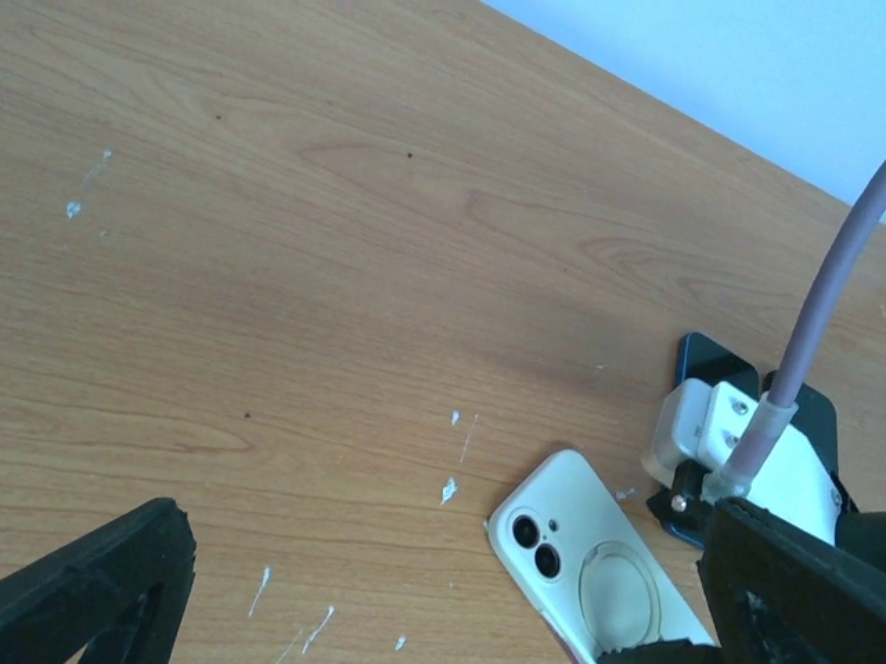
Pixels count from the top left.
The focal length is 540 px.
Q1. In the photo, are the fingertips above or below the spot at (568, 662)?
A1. Above.

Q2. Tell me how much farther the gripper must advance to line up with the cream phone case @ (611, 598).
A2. 121 mm.

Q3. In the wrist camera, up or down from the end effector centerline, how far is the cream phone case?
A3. Down 164 mm.

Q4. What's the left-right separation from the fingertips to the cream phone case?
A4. Right 85 mm.

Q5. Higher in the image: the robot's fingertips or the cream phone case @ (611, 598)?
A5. The robot's fingertips.

